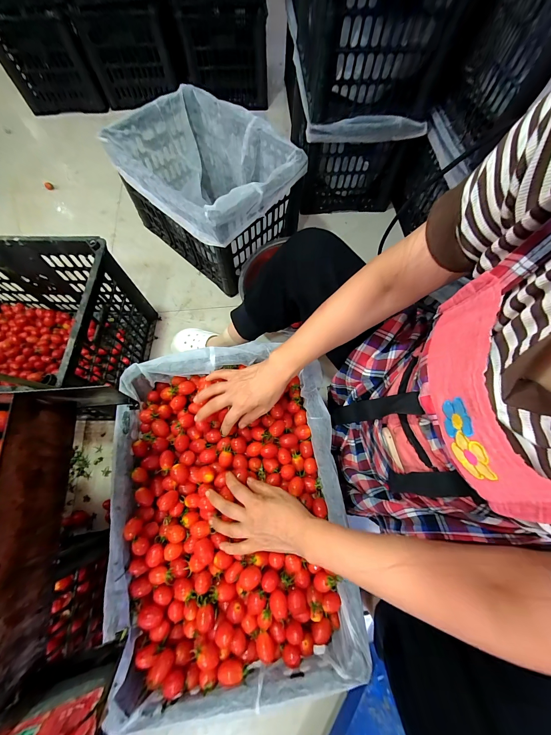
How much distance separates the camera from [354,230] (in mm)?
1002

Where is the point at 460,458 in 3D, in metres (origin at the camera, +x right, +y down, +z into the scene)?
(0.175, 0.086, 0.251)

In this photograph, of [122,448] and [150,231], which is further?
[150,231]

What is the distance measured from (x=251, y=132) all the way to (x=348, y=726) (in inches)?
50.47

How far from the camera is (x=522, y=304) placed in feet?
0.67

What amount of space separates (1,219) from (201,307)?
0.73 metres

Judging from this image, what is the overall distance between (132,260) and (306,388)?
76.1cm

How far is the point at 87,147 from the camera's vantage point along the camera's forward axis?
976mm

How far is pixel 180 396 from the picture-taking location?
481 millimetres

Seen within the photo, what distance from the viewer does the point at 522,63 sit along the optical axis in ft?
1.80

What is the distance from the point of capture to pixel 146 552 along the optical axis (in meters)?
0.39

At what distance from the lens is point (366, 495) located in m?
0.46

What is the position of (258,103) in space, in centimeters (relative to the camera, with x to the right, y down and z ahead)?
(-8.2, -127.9, 128.8)

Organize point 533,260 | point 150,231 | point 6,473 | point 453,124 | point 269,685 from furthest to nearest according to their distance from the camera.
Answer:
point 150,231 > point 453,124 > point 269,685 > point 6,473 > point 533,260

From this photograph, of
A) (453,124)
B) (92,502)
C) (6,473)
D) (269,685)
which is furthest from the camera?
(453,124)

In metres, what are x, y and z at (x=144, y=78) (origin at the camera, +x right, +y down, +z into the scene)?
(-0.485, -1.069, 0.984)

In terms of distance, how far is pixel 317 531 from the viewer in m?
0.32

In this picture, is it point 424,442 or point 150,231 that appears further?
point 150,231

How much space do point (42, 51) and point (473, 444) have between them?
5.243ft

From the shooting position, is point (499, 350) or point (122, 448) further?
point (122, 448)

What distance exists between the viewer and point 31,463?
10.67 inches

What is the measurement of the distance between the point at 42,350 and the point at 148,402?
45.0 cm

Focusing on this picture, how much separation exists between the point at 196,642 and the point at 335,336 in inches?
17.97
